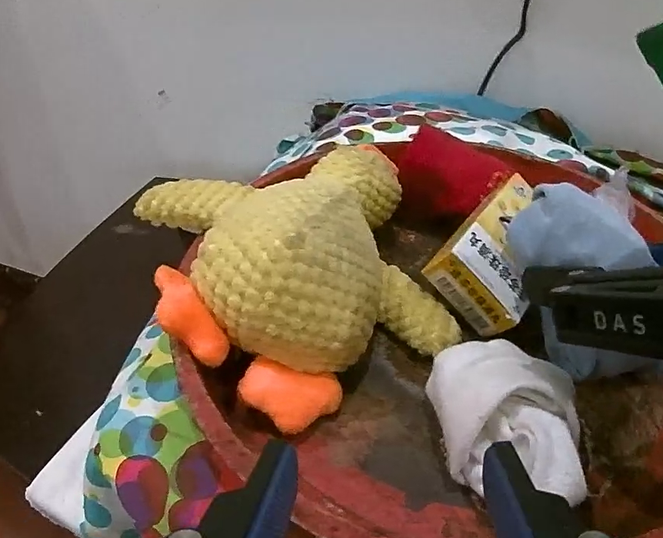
Can you estimate how far the yellow medicine box at pixel x=478, y=262 is from pixel x=180, y=127 in centimetres? Tell me briefly. It comes to 58.2 cm.
Let me know the depth of the yellow medicine box at pixel x=478, y=262. In centimetres, please. Tell me briefly. Approximately 22.3 cm.
From where the camera stands, is the dark low table at pixel x=42, y=331 or the white sock at pixel x=504, y=408 closer? Tell me briefly. The white sock sits closer.
